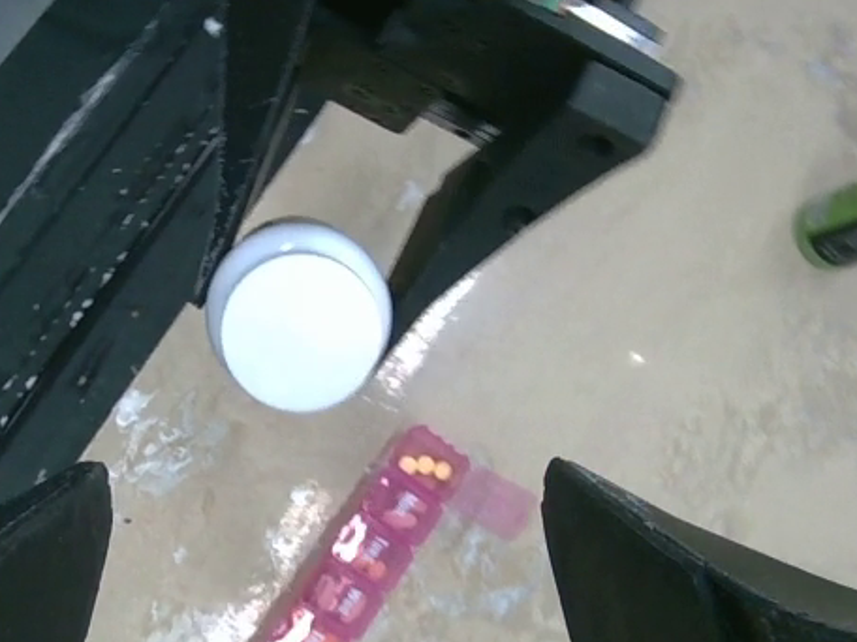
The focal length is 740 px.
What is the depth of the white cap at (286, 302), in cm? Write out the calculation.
Physical size: about 4.7 cm
Edges: (233, 250), (366, 382)
Size in pixels = sqrt((366 - 233)^2 + (382 - 250)^2) = 187 px
Distance from the camera = focal length * physical size / size in pixels = 740 * 4.7 / 187 = 18.6 cm
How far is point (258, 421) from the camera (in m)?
0.40
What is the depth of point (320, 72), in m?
0.22
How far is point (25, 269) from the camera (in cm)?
38.1
